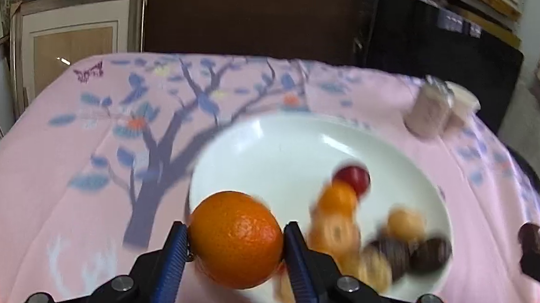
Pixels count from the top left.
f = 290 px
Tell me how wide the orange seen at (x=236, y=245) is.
3.6 centimeters
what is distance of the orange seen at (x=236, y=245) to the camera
10.2 centimeters
